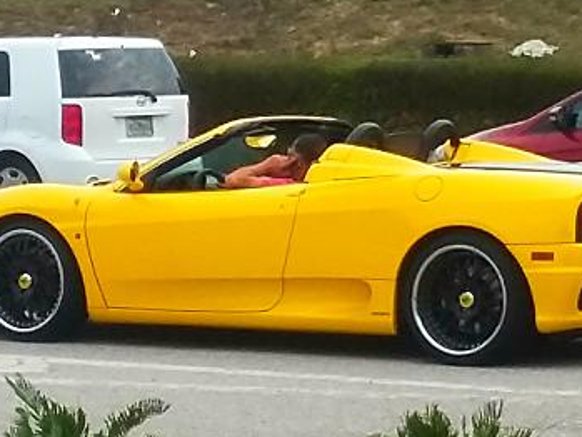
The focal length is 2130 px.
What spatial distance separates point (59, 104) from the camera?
18.4 metres

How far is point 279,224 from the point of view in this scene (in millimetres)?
10890

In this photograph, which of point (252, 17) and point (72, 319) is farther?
point (252, 17)

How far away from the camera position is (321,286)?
1086 centimetres

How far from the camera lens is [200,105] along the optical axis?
26.9m

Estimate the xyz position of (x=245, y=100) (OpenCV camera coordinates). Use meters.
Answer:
(-0.56, -1.47, 26.76)

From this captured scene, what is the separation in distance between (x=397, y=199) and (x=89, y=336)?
2.43 m

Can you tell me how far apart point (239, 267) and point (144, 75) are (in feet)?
26.5

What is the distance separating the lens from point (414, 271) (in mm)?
10476

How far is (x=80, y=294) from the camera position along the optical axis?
457 inches

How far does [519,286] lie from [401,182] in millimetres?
817

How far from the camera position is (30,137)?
18.6 metres

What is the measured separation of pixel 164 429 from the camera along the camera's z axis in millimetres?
9396

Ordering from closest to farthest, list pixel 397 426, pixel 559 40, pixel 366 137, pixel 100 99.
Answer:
pixel 397 426 → pixel 366 137 → pixel 100 99 → pixel 559 40

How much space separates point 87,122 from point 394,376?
27.7ft

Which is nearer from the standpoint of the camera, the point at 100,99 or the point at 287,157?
the point at 287,157

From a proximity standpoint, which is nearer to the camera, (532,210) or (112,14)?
(532,210)

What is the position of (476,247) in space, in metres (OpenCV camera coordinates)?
(0.90, 0.14, 10.28)

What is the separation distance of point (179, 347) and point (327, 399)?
1.88 m

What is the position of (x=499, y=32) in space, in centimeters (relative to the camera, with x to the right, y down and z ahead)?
(352, -314, 3594)

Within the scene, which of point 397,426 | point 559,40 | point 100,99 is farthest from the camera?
point 559,40

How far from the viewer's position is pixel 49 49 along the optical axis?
1867cm

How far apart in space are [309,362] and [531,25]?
25788 millimetres
